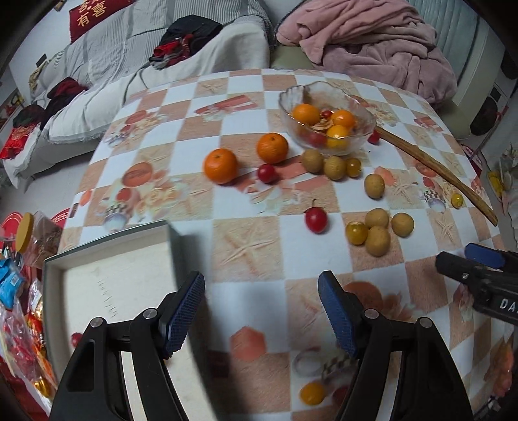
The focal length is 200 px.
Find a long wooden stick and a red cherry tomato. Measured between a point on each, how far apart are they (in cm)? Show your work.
Long wooden stick: pixel (396, 141), depth ≈ 24.0 cm
Red cherry tomato: pixel (267, 173), depth ≈ 20.2 cm
Difference in the image plane ≈ 21.9 cm
Depth difference = 24.0 − 20.2 = 3.8 cm
Distance = √(difference in the image plane² + depth difference²) = √(21.9² + 3.8²) = 22.2 cm
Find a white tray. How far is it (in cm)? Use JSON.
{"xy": [114, 277], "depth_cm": 16.4}
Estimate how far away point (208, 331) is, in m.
0.149
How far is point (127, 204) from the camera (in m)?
0.208
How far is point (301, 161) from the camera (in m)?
0.215
